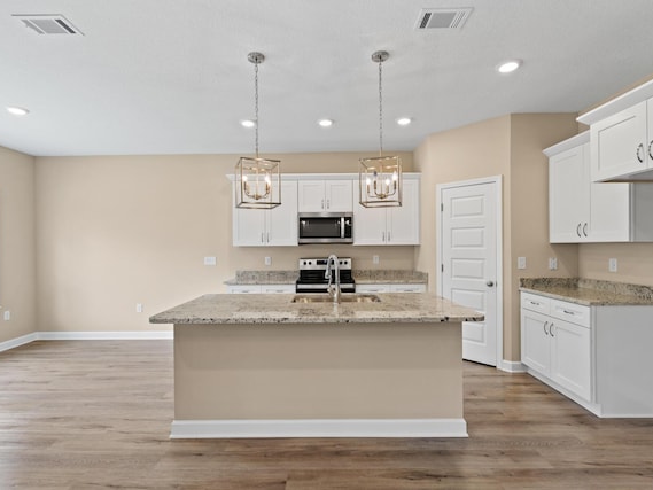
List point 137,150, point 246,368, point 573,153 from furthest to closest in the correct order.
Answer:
1. point 137,150
2. point 573,153
3. point 246,368

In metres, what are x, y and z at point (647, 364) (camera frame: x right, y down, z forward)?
(2.50, 0.93, 2.88)

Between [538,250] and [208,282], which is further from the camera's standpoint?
[208,282]

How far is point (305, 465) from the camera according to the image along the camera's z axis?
7.41 feet

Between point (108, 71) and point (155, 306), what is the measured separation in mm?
3507

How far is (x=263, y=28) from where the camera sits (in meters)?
2.34

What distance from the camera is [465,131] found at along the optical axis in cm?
428

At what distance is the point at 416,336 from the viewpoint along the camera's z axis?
262 cm

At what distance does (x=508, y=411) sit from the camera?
9.77ft

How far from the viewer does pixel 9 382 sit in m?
3.65

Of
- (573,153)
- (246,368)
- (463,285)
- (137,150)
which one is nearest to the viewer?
(246,368)

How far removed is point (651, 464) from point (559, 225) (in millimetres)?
2157

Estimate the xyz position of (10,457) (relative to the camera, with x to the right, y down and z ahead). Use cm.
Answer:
(-207, 140, 236)

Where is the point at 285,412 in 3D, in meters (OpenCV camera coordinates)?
(-0.30, 1.20, 2.61)

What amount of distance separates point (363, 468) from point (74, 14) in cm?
326

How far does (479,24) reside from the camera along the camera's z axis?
236 centimetres

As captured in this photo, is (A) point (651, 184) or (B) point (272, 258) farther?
(B) point (272, 258)

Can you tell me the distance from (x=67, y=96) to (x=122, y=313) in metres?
3.21

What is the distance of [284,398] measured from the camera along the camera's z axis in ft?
8.58

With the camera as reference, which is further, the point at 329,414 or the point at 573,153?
the point at 573,153

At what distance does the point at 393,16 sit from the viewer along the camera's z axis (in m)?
2.25

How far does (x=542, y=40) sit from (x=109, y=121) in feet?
13.6

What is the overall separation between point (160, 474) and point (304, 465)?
0.87m
